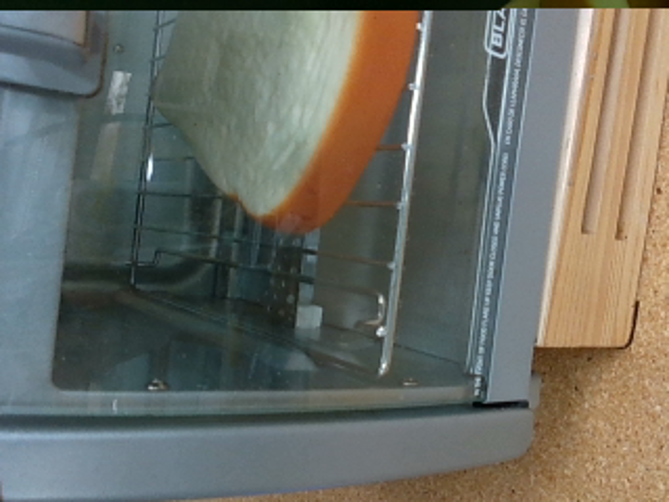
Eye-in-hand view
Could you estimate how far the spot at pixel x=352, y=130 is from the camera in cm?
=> ~19.3 cm.
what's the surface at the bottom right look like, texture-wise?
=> It's tan and speckled, like cork.
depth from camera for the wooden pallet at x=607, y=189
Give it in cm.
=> ~24.7 cm.
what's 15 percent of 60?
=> 9
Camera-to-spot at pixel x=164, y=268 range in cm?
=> ~36.9 cm.
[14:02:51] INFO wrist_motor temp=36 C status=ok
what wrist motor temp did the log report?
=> 36 C
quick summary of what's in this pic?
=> A slice of bread sits on a wire rack behind the glass door of a grey toaster oven, with a grooved wooden board next to it on a speckled tan surface.
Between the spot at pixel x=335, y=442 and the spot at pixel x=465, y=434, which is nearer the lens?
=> The spot at pixel x=335, y=442.
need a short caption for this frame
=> Bread slice in a toaster oven
